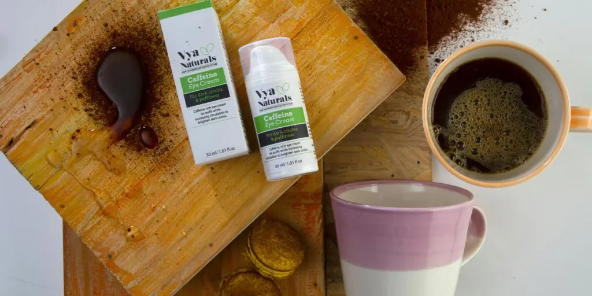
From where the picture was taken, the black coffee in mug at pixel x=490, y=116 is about 14.8 inches away.
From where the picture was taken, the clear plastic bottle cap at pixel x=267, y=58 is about 13.3 inches away.
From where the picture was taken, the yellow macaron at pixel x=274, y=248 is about 15.3 inches away.
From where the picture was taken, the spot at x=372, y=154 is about 16.2 inches away.
